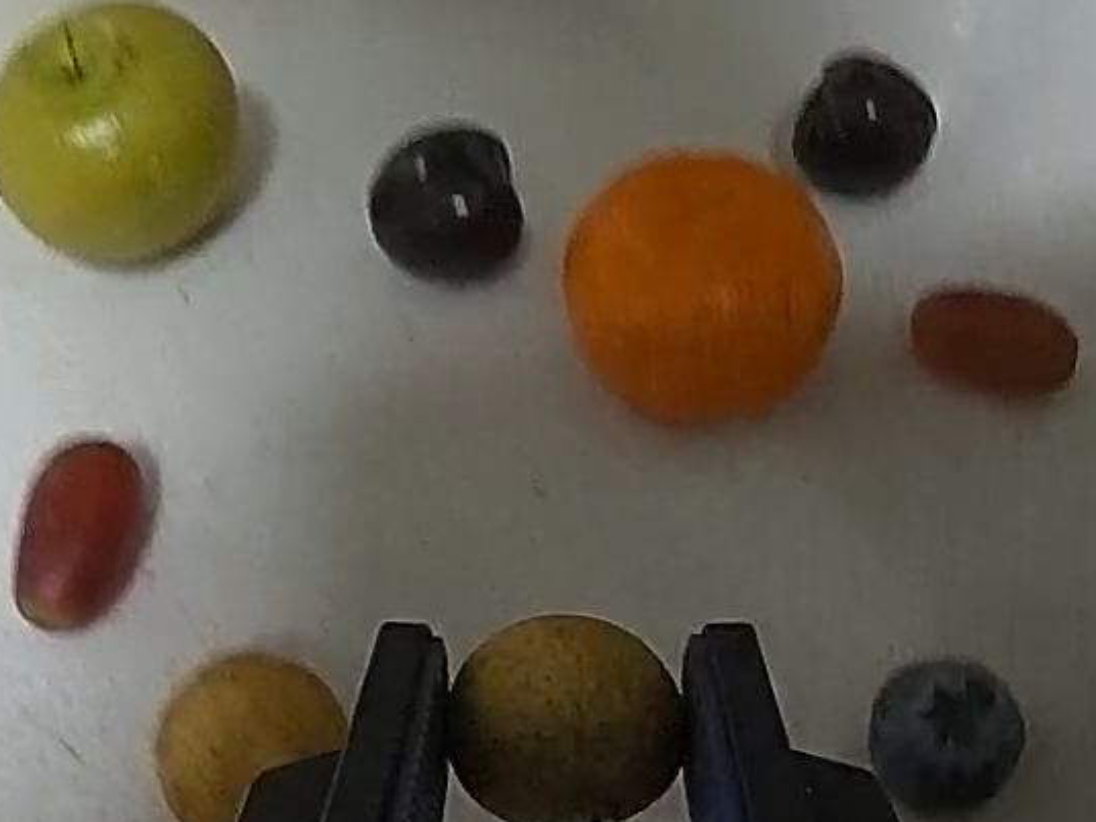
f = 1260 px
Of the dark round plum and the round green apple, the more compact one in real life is the dark round plum.
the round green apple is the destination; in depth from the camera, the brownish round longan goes farther
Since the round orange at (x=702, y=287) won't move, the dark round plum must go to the right in the image to meet it.
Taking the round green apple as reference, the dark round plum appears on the right side in the photo.
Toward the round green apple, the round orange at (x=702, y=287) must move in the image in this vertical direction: up.
